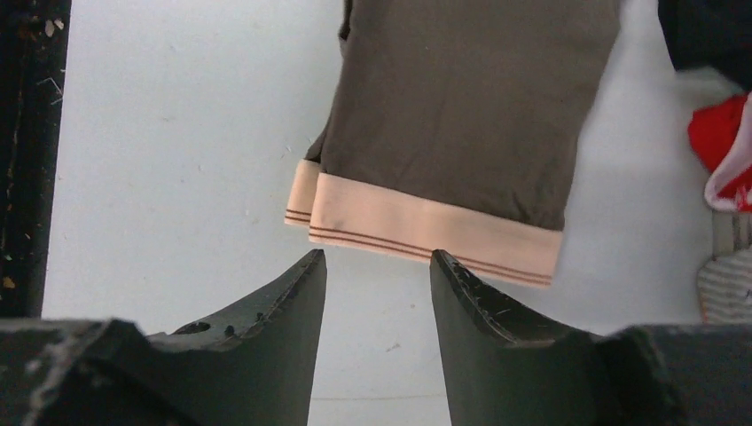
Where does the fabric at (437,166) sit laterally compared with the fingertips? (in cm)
Right by 3.2 cm.
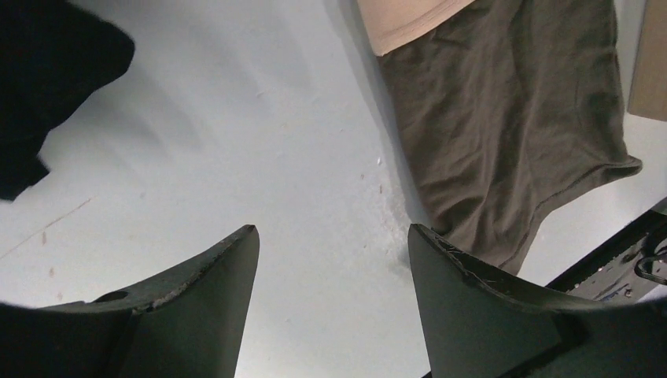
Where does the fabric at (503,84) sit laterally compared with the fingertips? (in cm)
Right by 10.5 cm.
